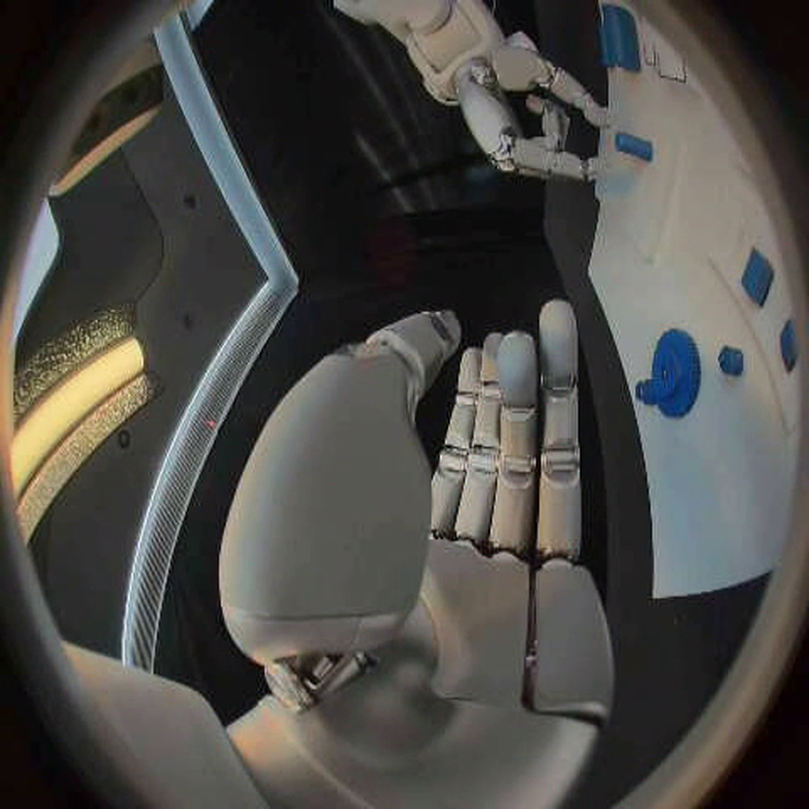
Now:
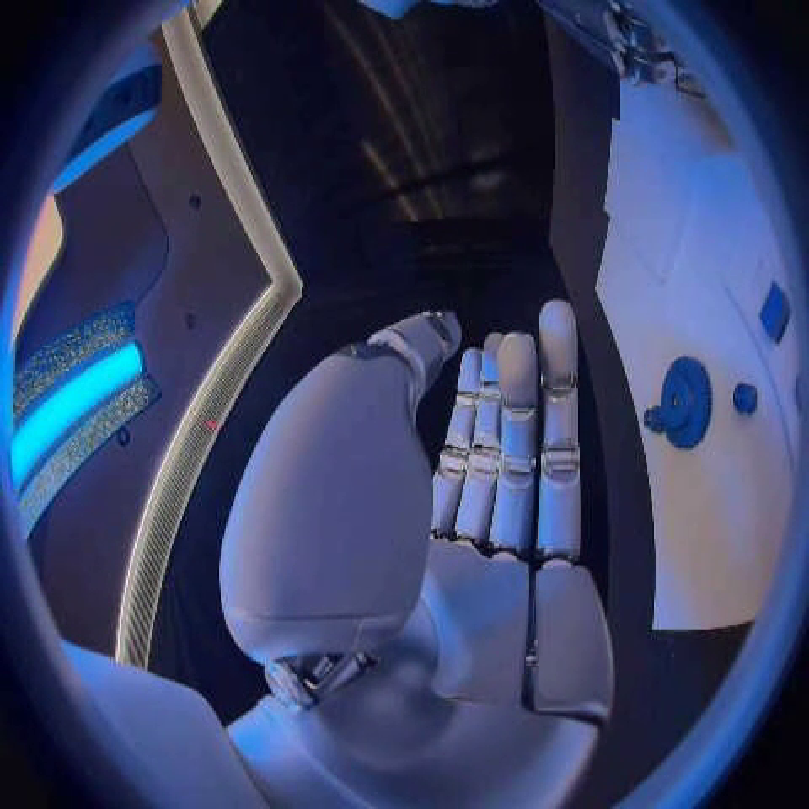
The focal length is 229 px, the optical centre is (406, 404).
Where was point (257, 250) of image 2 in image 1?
[252, 248]
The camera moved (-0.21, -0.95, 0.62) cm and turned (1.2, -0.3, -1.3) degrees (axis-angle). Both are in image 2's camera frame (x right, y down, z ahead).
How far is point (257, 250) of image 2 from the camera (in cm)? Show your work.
In image 1: (252, 248)
Lens distortion: too large to triangulate
Depth ≈ 148.3 cm
